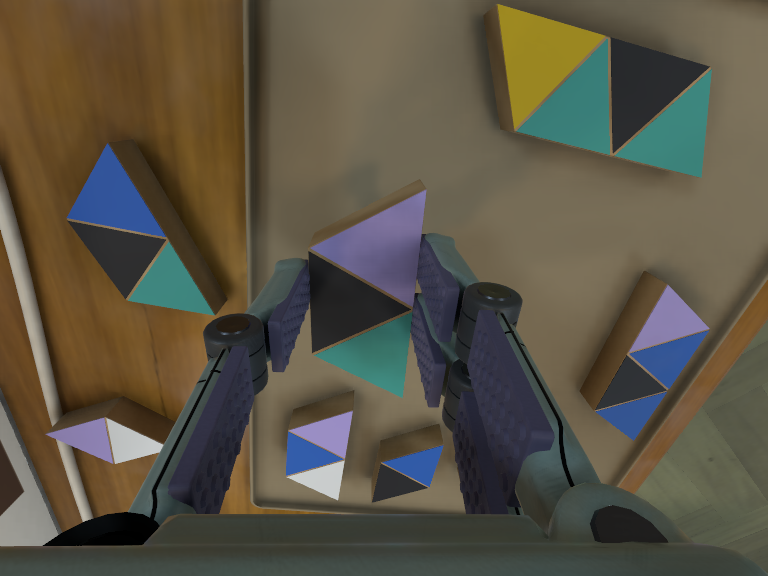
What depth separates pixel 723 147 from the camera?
0.186 metres

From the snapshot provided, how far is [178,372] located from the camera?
0.248 metres

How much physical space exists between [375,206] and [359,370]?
2.87 inches

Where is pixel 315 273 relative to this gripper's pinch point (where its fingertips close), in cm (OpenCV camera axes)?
(-1.9, -1.1, 0.7)

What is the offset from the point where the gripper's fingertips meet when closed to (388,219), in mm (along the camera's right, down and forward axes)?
(10, -30, -2)

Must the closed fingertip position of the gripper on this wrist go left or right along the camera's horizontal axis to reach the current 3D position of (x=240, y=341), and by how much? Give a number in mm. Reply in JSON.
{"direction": "left", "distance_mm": 28}

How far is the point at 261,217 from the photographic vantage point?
196 millimetres

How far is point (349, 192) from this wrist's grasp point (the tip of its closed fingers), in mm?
84

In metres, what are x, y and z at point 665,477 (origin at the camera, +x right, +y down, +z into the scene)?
(1.209, 0.814, 1.514)

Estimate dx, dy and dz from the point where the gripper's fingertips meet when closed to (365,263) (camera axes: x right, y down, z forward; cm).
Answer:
(0.1, -1.5, 0.6)

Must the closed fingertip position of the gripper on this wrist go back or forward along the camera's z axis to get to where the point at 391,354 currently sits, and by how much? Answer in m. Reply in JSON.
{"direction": "forward", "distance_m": 0.026}

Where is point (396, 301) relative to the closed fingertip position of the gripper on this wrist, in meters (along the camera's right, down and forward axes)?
(0.013, 0.000, 0.014)

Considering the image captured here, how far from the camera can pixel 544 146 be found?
0.183 m

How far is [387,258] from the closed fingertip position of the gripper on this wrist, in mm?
20

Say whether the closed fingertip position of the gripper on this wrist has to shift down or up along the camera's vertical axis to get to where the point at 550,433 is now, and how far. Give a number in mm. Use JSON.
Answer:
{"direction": "down", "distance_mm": 16}

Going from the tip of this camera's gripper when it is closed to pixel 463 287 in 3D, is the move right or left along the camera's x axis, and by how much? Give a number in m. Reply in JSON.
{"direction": "right", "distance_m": 0.031}

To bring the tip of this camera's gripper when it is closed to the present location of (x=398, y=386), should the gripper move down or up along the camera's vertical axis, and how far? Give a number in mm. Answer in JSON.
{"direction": "down", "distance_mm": 40}

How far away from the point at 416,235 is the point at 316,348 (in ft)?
0.215

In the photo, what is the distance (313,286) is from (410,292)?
39mm

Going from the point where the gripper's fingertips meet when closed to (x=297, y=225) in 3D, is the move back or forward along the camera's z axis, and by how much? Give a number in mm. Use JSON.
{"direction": "forward", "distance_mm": 69}
